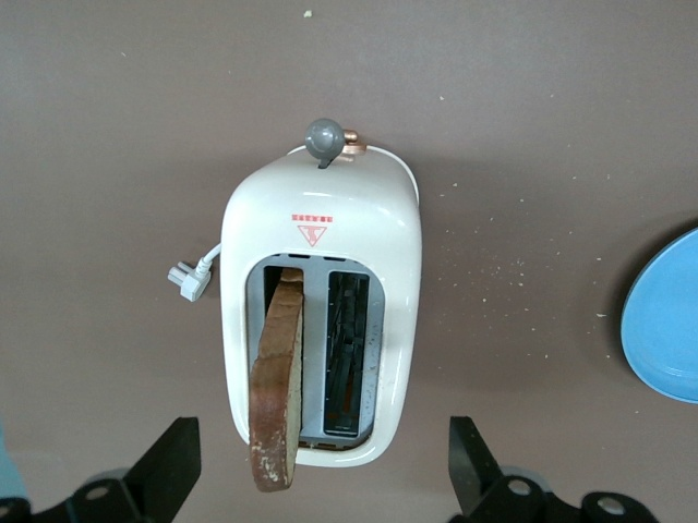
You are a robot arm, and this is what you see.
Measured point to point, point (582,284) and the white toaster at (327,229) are 29.5 centimetres apart.
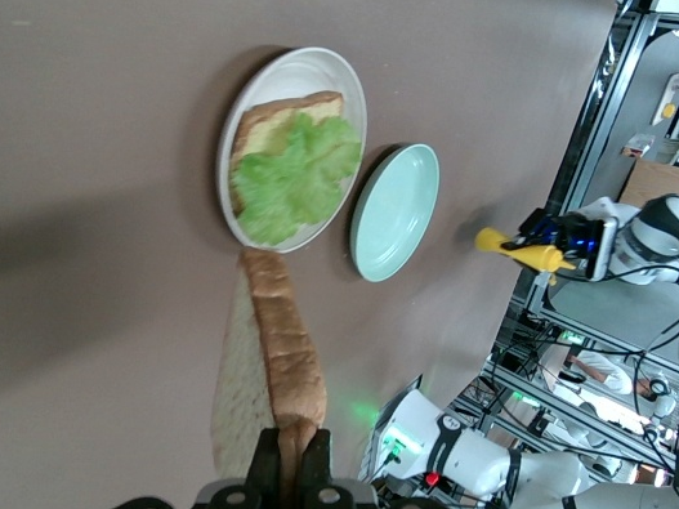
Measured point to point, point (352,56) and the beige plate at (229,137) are 19.3 centimetres apart.
